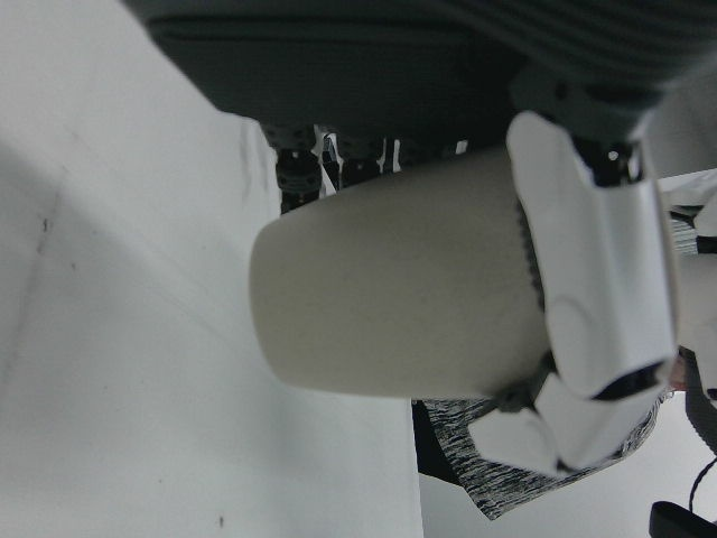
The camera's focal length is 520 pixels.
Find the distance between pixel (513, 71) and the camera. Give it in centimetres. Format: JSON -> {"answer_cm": 8.3}
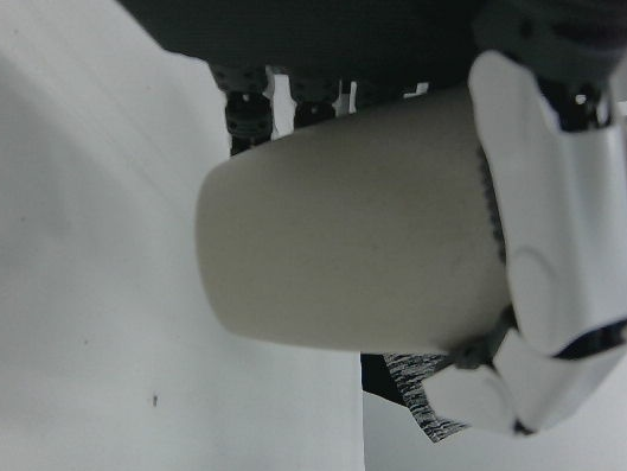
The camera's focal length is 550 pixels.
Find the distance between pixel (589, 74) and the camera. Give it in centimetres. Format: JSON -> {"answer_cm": 7.0}
